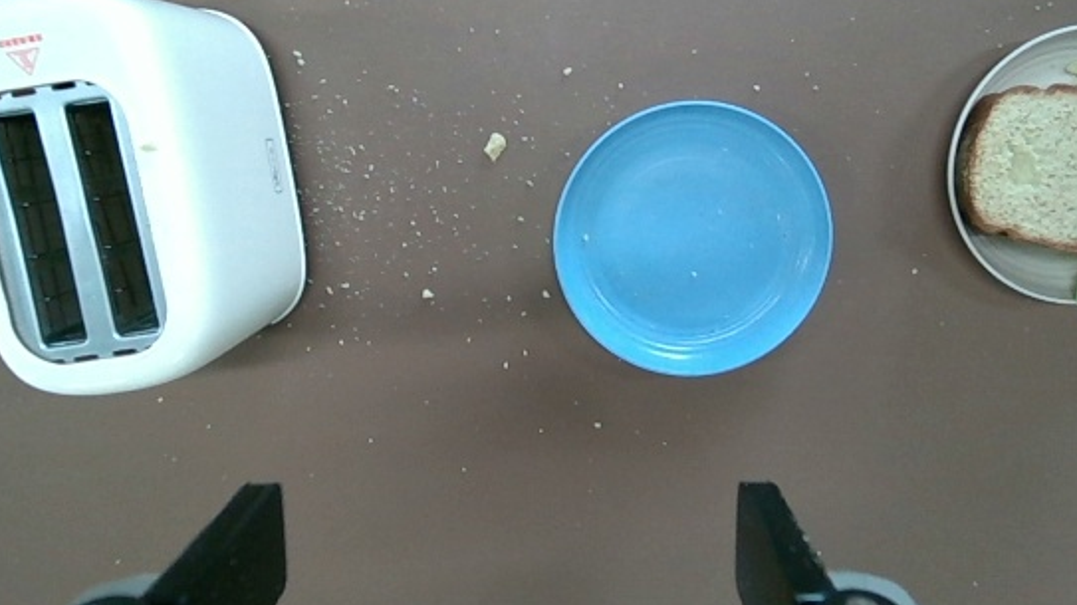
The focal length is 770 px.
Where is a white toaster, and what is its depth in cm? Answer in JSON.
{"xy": [112, 135], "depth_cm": 42.8}
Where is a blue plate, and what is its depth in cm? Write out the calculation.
Pixel: (695, 219)
Edges: (554, 238), (832, 238)
Apparent size = 832 - 554 = 278 px
True size ~ 19.9 cm
Depth = focal length * true size / apparent size = 770 * 19.9 / 278 = 55.1 cm
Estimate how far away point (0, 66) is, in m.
0.40
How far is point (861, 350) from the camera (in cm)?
58.0
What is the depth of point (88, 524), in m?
0.60
